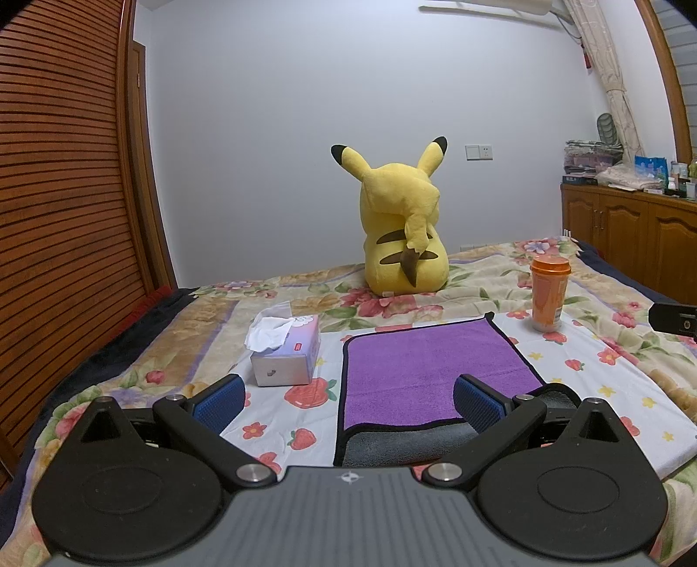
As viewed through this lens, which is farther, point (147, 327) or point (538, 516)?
point (147, 327)

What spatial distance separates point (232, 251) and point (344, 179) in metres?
0.796

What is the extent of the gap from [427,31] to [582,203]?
1401 mm

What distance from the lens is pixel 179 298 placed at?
94.2 centimetres

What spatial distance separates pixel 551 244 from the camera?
1.060 metres

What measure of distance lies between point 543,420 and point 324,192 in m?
1.816

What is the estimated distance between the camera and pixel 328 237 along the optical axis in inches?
72.88

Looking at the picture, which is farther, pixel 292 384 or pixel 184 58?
pixel 184 58

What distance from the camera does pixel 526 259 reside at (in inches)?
39.96

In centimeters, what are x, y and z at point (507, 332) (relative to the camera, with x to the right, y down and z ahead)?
(29.6, 5.9, 56.5)

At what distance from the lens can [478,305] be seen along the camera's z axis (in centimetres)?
73.0

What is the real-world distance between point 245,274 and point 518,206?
1759 millimetres

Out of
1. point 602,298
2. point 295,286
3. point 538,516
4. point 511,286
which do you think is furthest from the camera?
point 295,286

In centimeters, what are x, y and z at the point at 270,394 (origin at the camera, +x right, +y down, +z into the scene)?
(-12.6, 14.4, 47.7)

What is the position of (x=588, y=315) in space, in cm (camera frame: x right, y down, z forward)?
(53.2, 3.1, 58.5)

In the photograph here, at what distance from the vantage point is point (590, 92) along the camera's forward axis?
144.3cm

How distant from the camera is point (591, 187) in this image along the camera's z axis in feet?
4.565

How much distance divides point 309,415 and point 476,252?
2.975 feet

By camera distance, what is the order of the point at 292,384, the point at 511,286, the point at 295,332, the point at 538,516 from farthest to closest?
the point at 511,286 > the point at 295,332 > the point at 292,384 > the point at 538,516

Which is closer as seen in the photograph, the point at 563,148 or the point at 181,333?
the point at 181,333

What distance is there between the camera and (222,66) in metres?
1.459

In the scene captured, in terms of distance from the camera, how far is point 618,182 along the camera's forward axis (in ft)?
3.830

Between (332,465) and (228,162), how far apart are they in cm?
182.3
